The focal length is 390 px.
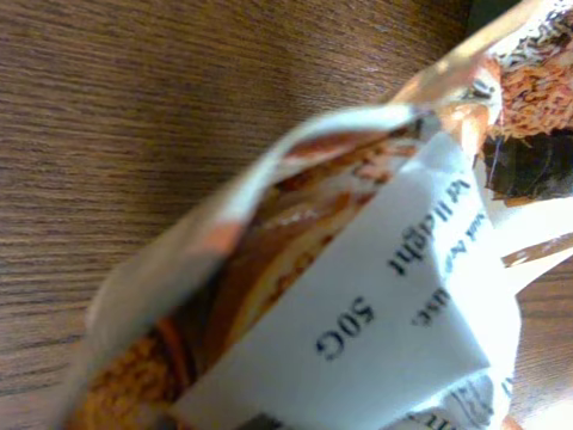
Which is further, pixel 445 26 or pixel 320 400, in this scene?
pixel 445 26

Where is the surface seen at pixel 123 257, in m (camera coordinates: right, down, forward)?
(-0.037, 0.010, 0.086)

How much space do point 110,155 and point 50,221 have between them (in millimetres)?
18

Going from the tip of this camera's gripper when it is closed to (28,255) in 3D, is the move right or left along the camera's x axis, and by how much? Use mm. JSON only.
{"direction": "left", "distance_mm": 50}

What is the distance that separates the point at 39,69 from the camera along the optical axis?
7.1 cm

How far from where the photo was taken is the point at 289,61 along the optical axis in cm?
9.3

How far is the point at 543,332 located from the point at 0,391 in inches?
8.58

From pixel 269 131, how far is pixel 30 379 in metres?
0.078

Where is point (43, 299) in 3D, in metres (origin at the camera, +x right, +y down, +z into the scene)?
(-0.052, 0.018, 0.081)

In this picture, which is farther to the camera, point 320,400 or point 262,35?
point 262,35

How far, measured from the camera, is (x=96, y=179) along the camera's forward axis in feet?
0.262

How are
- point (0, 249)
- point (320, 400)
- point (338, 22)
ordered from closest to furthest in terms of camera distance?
1. point (320, 400)
2. point (0, 249)
3. point (338, 22)

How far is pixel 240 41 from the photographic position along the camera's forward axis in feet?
0.283

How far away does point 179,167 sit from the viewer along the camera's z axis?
0.087 metres

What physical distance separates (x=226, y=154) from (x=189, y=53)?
0.023m

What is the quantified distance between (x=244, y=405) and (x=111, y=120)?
6.1 centimetres

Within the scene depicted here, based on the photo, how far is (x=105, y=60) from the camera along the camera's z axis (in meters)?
0.075

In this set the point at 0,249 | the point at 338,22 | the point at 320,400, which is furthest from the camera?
the point at 338,22

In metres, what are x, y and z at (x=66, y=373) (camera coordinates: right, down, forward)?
(-0.050, 0.036, 0.086)

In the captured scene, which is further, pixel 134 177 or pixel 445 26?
pixel 445 26

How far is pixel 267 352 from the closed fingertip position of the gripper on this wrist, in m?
0.049

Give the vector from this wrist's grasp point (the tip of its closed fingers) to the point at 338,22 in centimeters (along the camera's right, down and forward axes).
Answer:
(1.6, -8.2, 0.2)

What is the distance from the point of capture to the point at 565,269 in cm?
18.3

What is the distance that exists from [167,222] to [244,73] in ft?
0.126

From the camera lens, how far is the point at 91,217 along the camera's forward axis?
0.081 metres

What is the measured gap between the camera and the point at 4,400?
82 mm
